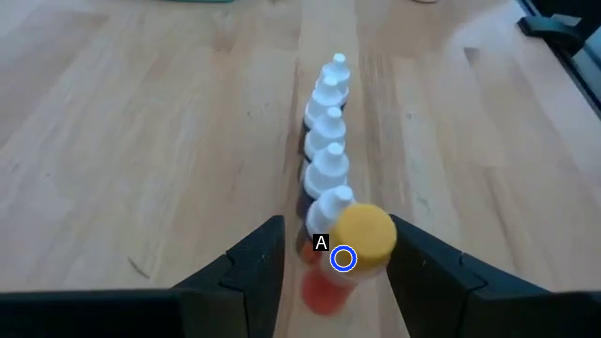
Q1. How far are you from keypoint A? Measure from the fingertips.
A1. about 3.1 cm

